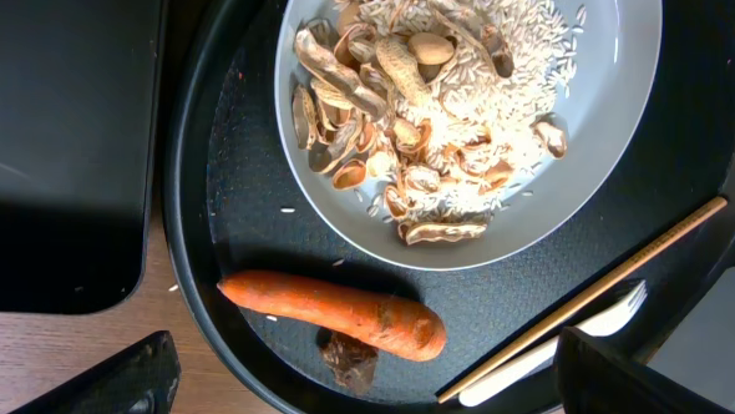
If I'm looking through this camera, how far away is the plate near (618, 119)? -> Its depth is about 21.1 cm.
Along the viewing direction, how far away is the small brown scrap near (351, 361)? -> Close to 23.2 cm.
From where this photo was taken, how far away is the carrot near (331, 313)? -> About 21.2 cm from the camera.
